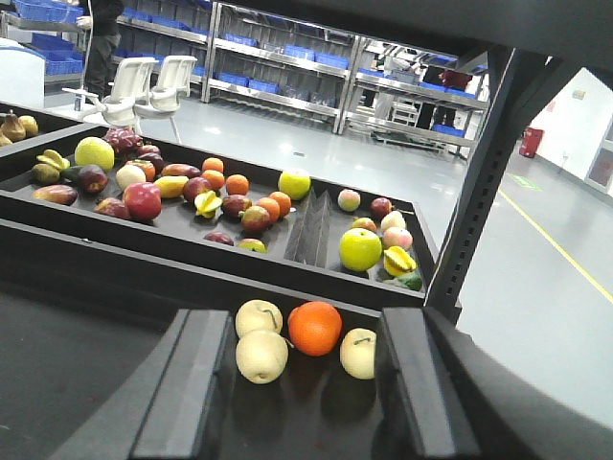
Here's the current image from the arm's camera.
The range from the camera to the spot at [75, 437] is 3.0 in.
The range from the camera to the spot at [302, 446] is 26.0 in.
The range from the camera to the spot at [166, 260] is 36.6 in.
The range from the camera to the spot at [213, 168] is 63.0 in.
The range from the camera to the spot at [140, 369] is 3.7 in.
The range from the camera to the spot at [84, 346] is 29.8 in.
The distance separating the spot at [302, 446] and the spot at [104, 203] is roughly 28.1 in.
Measured from the camera, the spot at [104, 203] is 42.9 in away.
